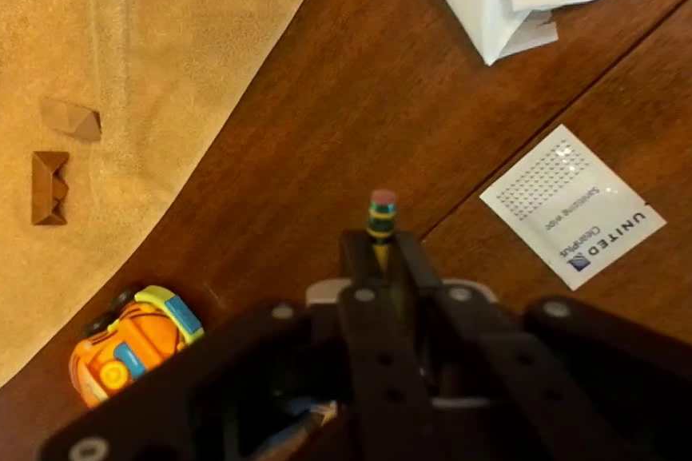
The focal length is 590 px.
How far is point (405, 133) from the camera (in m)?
0.382
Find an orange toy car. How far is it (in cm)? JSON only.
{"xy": [135, 339], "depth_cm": 42.2}
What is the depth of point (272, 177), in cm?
42.8
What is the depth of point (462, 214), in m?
0.378
